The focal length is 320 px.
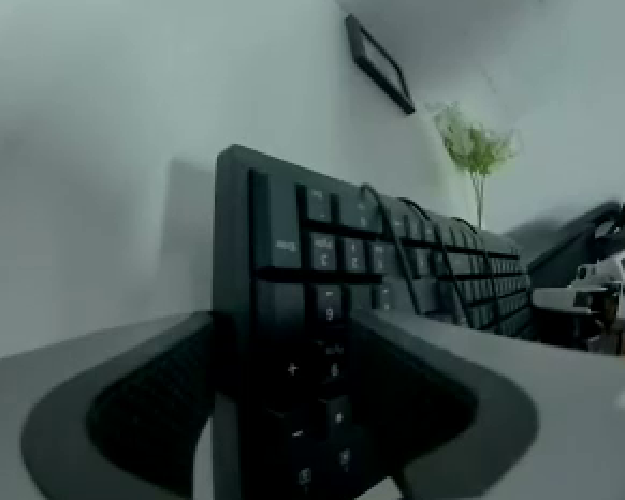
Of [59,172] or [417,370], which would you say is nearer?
[417,370]

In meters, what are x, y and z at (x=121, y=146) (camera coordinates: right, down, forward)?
(-0.092, -0.046, 0.135)

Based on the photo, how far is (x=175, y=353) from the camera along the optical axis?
84 mm

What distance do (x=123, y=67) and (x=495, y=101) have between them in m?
0.70

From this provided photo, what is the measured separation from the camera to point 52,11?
0.11m

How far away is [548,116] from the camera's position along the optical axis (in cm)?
62.0

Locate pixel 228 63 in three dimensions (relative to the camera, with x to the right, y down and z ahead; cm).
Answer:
(-6.1, -13.4, 20.4)

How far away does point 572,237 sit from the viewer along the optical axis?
0.86 m

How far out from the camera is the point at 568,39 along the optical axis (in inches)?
17.61

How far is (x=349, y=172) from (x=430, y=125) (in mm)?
399

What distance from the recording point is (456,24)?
0.45 m

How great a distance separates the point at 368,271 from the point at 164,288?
0.09 m

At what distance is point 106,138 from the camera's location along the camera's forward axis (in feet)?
0.42

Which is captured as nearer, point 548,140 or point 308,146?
point 308,146

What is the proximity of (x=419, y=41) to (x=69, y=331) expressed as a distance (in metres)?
0.62

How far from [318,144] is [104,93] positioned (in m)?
0.18

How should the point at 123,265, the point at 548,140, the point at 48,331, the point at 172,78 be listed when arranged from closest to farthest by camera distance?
the point at 48,331
the point at 123,265
the point at 172,78
the point at 548,140

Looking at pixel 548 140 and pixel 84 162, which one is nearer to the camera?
pixel 84 162

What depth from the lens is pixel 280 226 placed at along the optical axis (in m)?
0.11

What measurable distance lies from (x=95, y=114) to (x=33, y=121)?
3.0 centimetres

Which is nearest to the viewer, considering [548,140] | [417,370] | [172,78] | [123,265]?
[417,370]

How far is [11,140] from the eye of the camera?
9.7 cm

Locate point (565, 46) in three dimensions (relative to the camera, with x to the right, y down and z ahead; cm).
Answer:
(50.8, -35.6, 46.0)
